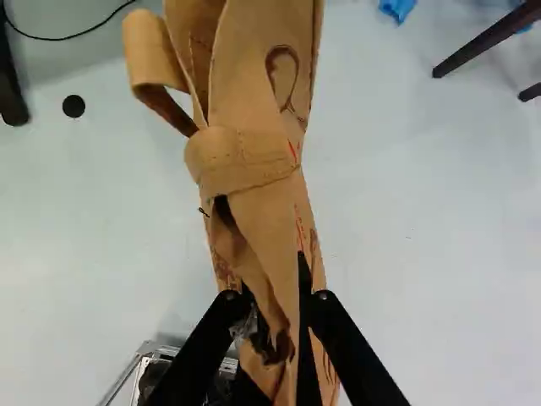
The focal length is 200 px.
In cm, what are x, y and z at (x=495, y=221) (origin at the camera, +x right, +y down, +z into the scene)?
(89.1, 4.0, 80.2)

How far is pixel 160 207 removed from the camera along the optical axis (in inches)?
26.75

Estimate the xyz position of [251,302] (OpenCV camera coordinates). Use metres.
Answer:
(-0.016, 0.056, 0.124)

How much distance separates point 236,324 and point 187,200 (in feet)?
2.098

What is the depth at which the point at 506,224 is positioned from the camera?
0.808m

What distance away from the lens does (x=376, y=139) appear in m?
0.737

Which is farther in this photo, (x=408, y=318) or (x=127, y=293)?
(x=408, y=318)

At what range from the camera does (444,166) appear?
76.8 cm

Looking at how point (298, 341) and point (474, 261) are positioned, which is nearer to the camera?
point (298, 341)

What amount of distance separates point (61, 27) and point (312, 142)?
92.0cm

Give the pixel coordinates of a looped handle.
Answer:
(155, 58)

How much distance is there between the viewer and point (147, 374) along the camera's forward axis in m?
0.636

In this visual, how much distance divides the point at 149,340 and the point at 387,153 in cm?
108.4

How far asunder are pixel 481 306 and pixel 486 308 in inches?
1.12

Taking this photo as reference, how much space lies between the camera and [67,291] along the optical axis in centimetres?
66.4

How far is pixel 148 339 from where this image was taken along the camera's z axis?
69.9 centimetres

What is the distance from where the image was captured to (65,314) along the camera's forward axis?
2.185ft

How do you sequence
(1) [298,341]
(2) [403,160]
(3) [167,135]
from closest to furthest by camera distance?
1. (1) [298,341]
2. (3) [167,135]
3. (2) [403,160]
